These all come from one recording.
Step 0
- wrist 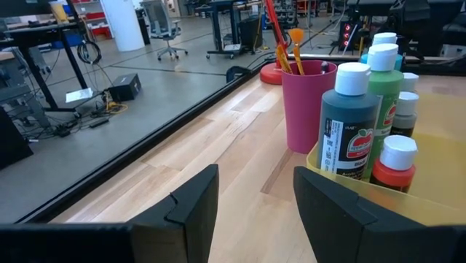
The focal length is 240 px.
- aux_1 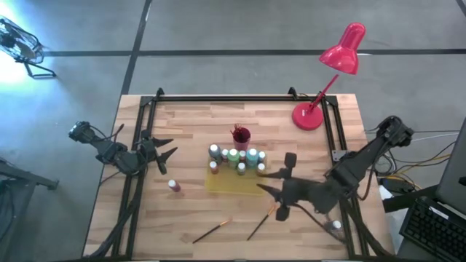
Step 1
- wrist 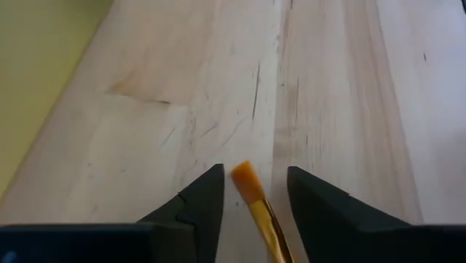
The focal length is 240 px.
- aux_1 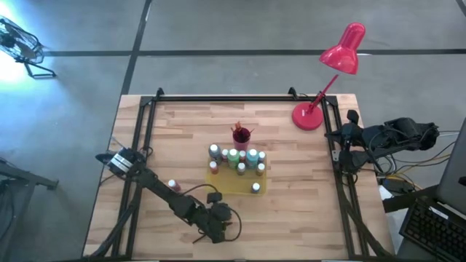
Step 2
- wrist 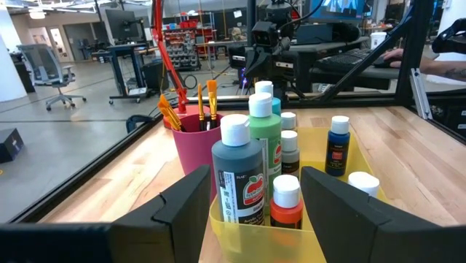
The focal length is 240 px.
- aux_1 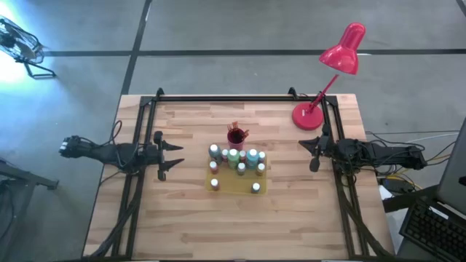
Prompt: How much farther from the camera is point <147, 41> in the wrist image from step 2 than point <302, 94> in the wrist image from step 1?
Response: 128.4 inches

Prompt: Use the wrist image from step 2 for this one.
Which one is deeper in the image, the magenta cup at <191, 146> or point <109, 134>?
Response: point <109, 134>

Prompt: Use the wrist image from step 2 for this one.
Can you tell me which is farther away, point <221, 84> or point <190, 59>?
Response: point <190, 59>

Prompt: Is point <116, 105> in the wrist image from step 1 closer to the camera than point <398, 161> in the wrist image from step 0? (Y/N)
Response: Y

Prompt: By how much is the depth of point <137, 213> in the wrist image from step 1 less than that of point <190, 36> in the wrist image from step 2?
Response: 161.6 inches

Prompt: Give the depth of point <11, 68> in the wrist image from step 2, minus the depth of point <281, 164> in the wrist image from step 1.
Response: 139.2 inches

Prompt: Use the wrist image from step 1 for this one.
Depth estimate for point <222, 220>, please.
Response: 4.1 inches

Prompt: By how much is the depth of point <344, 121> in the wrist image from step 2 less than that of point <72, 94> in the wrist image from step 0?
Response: 87.9 inches

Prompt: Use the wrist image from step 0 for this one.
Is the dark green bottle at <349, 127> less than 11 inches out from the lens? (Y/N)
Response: Y

